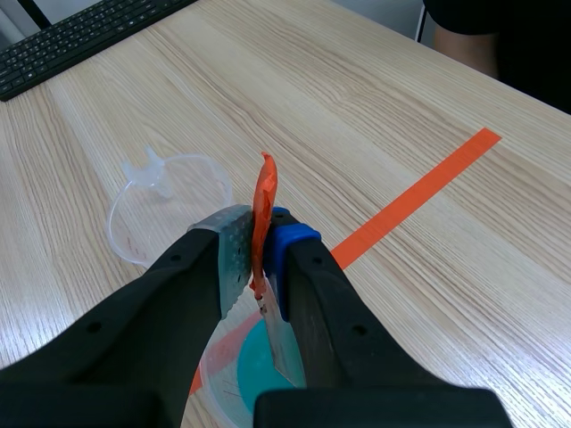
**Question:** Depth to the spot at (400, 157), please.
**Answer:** Roughly 13.5 inches from the viewpoint.

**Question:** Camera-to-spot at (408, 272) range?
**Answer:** Its depth is about 11.2 inches.

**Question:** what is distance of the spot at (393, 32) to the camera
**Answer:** Maybe 17.5 inches.

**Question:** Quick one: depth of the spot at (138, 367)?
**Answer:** Estimated at 2.7 inches.

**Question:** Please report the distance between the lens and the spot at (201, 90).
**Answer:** Close to 17.8 inches.

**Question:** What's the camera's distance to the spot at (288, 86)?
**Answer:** I'd say 16.8 inches.

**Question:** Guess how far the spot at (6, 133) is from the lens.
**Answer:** 18.8 inches or so.

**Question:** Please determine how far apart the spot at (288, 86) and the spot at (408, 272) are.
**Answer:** About 10.6 inches, straight-line.

